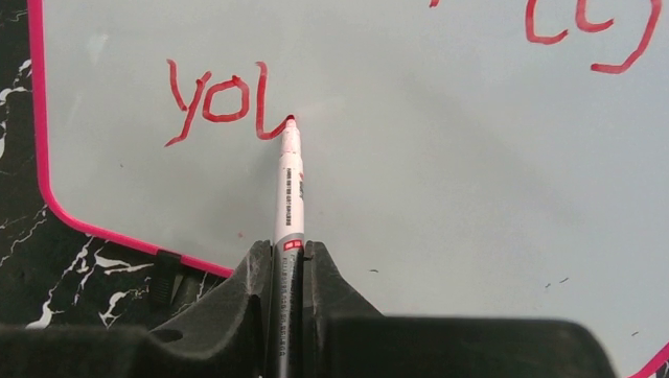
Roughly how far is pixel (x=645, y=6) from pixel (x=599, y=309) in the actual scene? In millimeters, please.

My estimate is 145 mm.

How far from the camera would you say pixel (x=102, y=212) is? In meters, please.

The depth is 0.239 m.

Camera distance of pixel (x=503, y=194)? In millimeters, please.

212 mm.

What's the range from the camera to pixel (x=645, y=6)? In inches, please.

Approximately 6.7 in.

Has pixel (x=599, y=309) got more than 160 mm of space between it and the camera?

Yes

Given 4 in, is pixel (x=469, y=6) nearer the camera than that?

No

